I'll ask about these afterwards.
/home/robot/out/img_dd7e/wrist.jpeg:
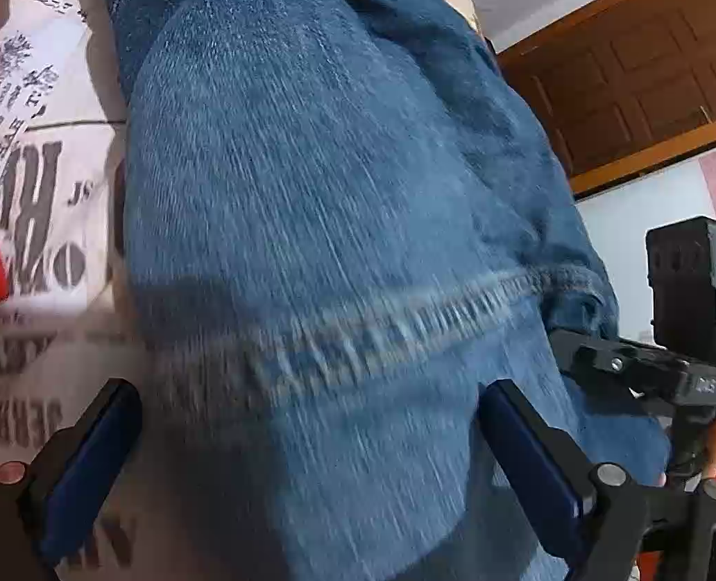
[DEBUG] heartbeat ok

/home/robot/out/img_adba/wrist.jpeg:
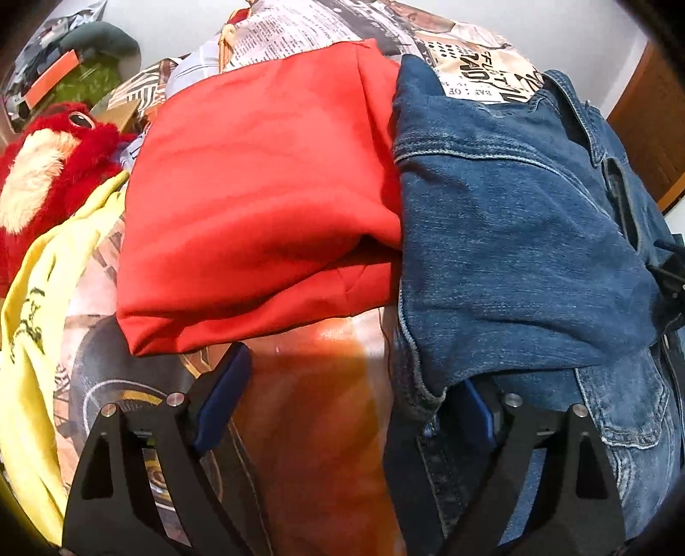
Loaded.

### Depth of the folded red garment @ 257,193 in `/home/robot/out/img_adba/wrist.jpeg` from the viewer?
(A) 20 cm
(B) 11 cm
B

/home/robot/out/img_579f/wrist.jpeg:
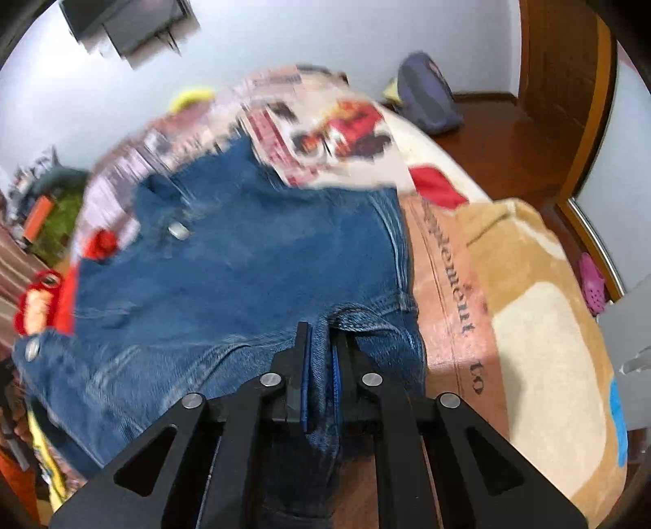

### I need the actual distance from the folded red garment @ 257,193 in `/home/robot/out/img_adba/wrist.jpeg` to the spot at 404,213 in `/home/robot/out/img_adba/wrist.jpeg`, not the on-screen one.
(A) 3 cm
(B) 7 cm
B

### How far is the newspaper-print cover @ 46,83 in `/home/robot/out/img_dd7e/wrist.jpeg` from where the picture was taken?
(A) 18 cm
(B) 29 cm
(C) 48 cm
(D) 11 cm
D

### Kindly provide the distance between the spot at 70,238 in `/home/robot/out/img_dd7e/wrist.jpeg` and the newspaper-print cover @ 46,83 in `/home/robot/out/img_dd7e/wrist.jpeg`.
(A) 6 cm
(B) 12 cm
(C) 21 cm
A

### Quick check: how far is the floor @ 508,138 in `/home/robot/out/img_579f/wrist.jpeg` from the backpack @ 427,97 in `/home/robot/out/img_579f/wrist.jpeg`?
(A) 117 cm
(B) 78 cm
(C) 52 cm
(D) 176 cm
C

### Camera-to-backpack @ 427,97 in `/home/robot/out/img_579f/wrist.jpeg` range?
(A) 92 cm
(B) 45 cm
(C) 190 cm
A

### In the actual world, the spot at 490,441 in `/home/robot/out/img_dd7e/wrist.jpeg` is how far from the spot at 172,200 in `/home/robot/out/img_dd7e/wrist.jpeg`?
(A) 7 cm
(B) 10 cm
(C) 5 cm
B

